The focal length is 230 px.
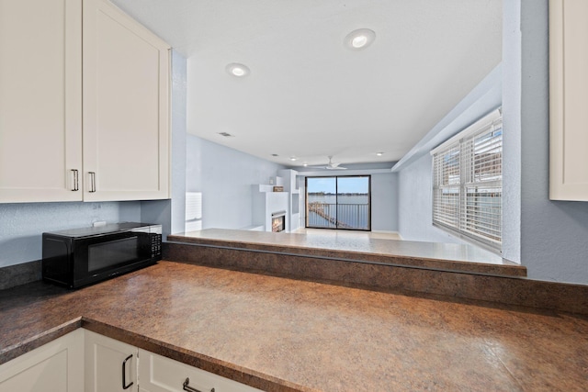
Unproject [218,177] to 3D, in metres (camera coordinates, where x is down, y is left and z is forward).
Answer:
(-0.37, 1.51, 4.51)

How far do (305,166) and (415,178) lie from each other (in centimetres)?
392

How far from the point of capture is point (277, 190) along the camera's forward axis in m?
6.62

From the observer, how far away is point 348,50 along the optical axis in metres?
1.54

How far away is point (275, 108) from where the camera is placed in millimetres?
2607

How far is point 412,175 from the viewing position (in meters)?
5.46

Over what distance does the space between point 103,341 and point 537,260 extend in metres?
1.76

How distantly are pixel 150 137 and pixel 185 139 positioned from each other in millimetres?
312

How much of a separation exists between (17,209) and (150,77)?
1.00 m

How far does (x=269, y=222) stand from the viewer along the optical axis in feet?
19.6

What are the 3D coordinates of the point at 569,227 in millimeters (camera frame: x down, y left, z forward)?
(125, -1097, 901)

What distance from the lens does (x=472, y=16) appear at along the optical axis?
1.24m

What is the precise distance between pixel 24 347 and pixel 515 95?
81.3 inches

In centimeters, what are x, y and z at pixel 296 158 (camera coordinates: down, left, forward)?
(-103, -6, 618)

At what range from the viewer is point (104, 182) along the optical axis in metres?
1.21

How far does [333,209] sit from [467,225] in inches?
238

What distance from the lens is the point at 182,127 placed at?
1702 millimetres

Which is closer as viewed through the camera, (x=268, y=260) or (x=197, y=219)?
(x=268, y=260)

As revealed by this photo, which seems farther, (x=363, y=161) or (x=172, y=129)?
(x=363, y=161)

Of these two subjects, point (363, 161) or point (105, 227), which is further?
point (363, 161)

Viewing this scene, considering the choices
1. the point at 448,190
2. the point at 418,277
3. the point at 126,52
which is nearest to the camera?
the point at 418,277

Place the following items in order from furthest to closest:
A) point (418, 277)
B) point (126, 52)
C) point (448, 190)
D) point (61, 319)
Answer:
point (448, 190) → point (126, 52) → point (418, 277) → point (61, 319)

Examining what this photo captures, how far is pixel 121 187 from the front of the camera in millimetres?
1299
